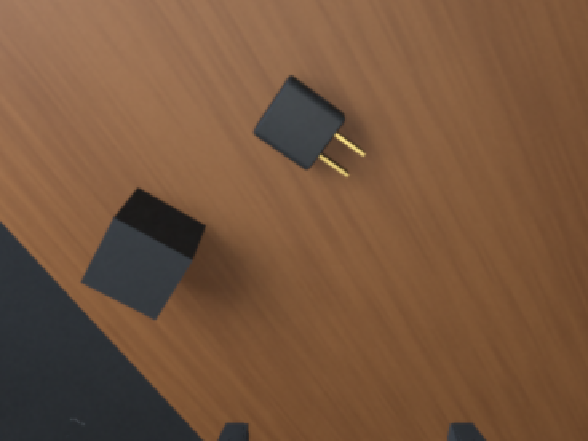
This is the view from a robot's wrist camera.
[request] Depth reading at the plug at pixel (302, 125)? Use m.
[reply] 0.252 m
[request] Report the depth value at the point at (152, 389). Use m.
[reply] 0.336 m
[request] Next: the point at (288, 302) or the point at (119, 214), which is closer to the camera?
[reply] The point at (119, 214)
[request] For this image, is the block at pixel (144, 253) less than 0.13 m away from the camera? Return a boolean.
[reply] False
